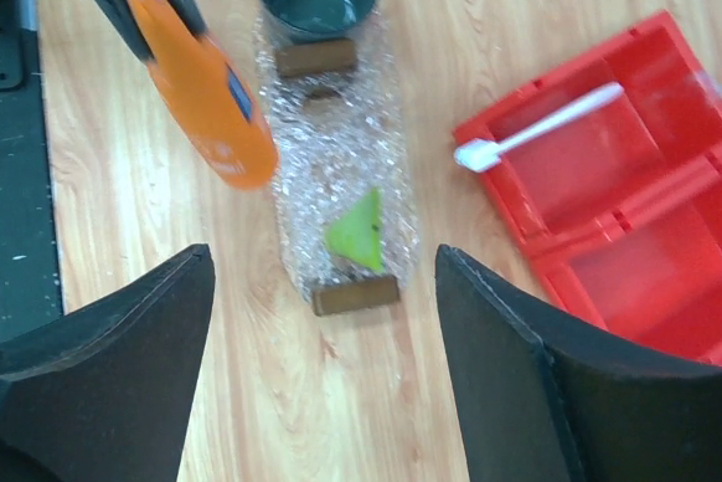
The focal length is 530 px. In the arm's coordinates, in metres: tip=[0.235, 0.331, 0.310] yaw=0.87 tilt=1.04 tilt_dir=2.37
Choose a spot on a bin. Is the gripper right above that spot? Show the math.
Bin: at (674, 247)
Where the gripper would land: (283, 272)
Offset right in the picture ≈ 0.341 m
Offset up in the picture ≈ 0.018 m
Picture right, in the arm's axes = (cos(yaw), sin(yaw)) = (cos(0.87), sin(0.87)) = (0.645, 0.764)
Picture up, in the arm's axes = (-sin(yaw), cos(yaw)) = (-0.764, 0.645)
Move = offset right × picture right + offset up × picture up = 0.341 × (0.645, 0.764) + 0.018 × (-0.764, 0.645) = (0.206, 0.272) m
New position = tip + move = (0.235, 0.331) + (0.206, 0.272) = (0.441, 0.603) m
Length of the move = √(0.206² + 0.272²) = 0.341 m
Lined up (within 0.02 m)? 0.341 ≥ 0.02, so no
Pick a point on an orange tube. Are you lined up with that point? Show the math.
Orange tube: at (207, 109)
Where the gripper would land: (283, 272)
Offset right in the picture ≈ -0.029 m
Offset up in the picture ≈ 0.045 m
Picture right, in the arm's axes = (cos(yaw), sin(yaw)) = (cos(0.87), sin(0.87)) = (0.645, 0.764)
Picture up, in the arm's axes = (-sin(yaw), cos(yaw)) = (-0.764, 0.645)
Move = offset right × picture right + offset up × picture up = -0.029 × (0.645, 0.764) + 0.045 × (-0.764, 0.645) = (-0.053, 0.007) m
New position = tip + move = (0.235, 0.331) + (-0.053, 0.007) = (0.182, 0.338) m
Length of the move = √((-0.053)² + 0.007²) = 0.053 m
Lined up (within 0.02 m)? 0.053 ≥ 0.02, so no
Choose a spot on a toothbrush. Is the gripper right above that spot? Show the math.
Toothbrush: at (543, 127)
Where the gripper would land: (283, 272)
Offset right in the picture ≈ 0.208 m
Offset up in the picture ≈ 0.114 m
Picture right, in the arm's axes = (cos(yaw), sin(yaw)) = (cos(0.87), sin(0.87)) = (0.645, 0.764)
Picture up, in the arm's axes = (-sin(yaw), cos(yaw)) = (-0.764, 0.645)
Move = offset right × picture right + offset up × picture up = 0.208 × (0.645, 0.764) + 0.114 × (-0.764, 0.645) = (0.047, 0.232) m
New position = tip + move = (0.235, 0.331) + (0.047, 0.232) = (0.282, 0.563) m
Length of the move = √(0.047² + 0.232²) = 0.237 m
Lined up (within 0.02 m)? 0.237 ≥ 0.02, so no
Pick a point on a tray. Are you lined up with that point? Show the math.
Tray: at (599, 154)
Where the gripper would land: (283, 272)
Offset right in the picture ≈ 0.280 m
Offset up in the picture ≈ 0.101 m
Picture right, in the arm's axes = (cos(yaw), sin(yaw)) = (cos(0.87), sin(0.87)) = (0.645, 0.764)
Picture up, in the arm's axes = (-sin(yaw), cos(yaw)) = (-0.764, 0.645)
Move = offset right × picture right + offset up × picture up = 0.280 × (0.645, 0.764) + 0.101 × (-0.764, 0.645) = (0.103, 0.279) m
New position = tip + move = (0.235, 0.331) + (0.103, 0.279) = (0.338, 0.610) m
Length of the move = √(0.103² + 0.279²) = 0.297 m
Lined up (within 0.02 m)? 0.297 ≥ 0.02, so no
